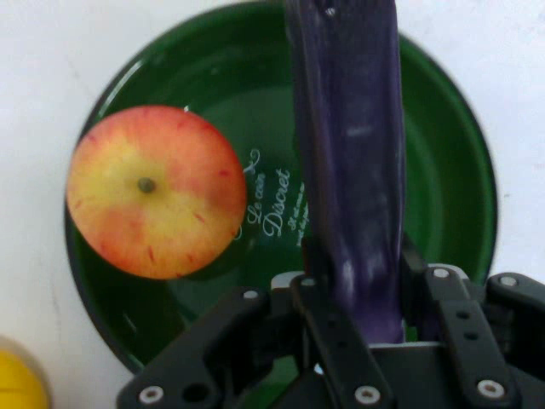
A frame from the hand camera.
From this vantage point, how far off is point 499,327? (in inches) roughly 5.8 inches
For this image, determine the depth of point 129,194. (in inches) roughly 9.0 inches
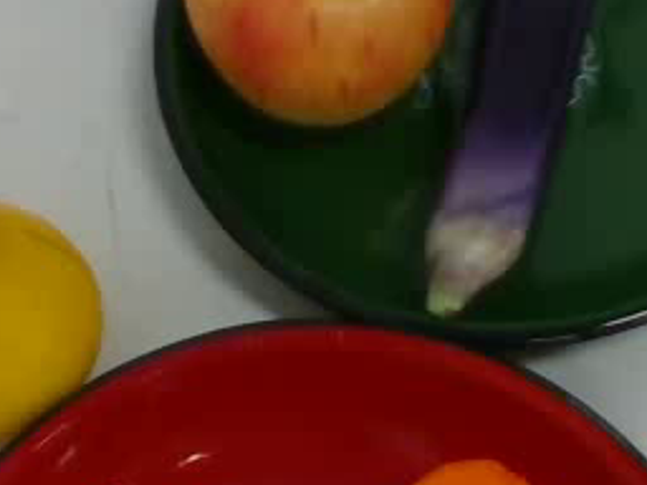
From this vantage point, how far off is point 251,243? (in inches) roughly 18.2 inches
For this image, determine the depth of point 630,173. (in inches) roughly 19.4 inches
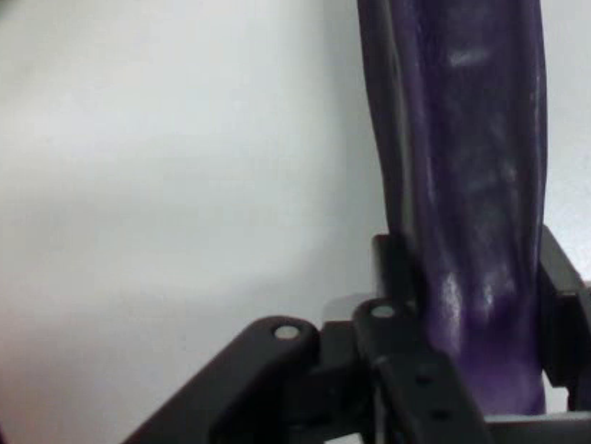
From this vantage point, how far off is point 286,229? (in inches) roughly 9.4 inches
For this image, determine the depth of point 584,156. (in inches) roughly 9.6 inches
